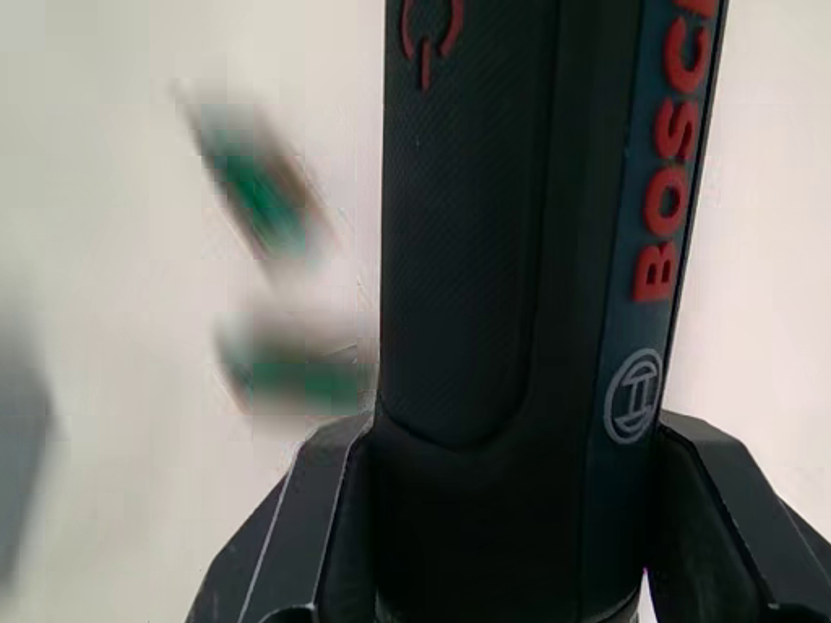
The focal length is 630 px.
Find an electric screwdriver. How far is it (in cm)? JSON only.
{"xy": [546, 120], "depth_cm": 5.8}
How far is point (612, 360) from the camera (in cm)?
6.6
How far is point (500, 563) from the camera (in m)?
0.073
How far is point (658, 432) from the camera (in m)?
0.078
